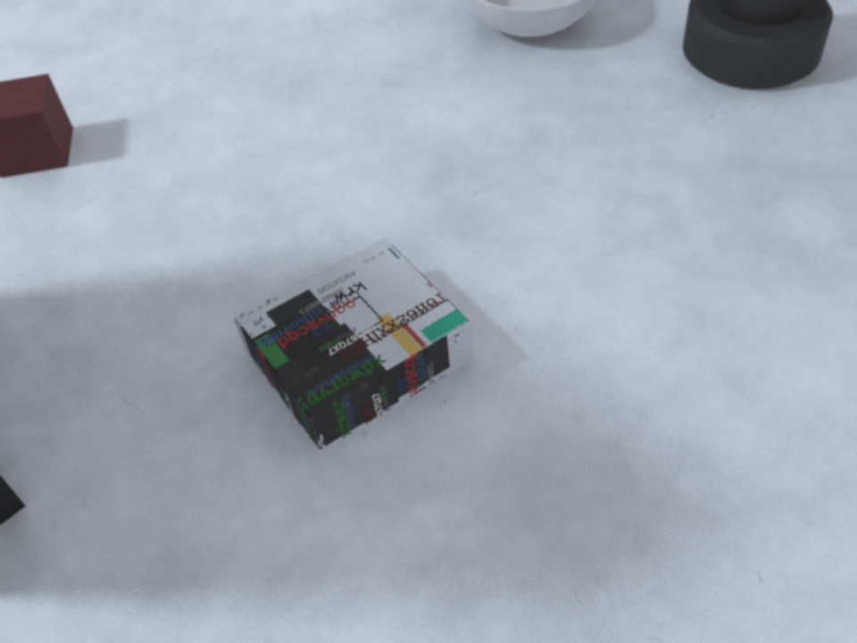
Find out if the box at <354, 341> is farther than 93 cm from the camera
(yes/no) no
Which is the closer of the two, pixel <278, 331> or pixel <749, 6>? pixel <278, 331>
I'm trying to figure out if pixel <538, 12> or pixel <627, 499> is closer to the camera. Which? pixel <627, 499>
Is pixel <5, 71> or pixel <514, 237> the nearer one? pixel <514, 237>
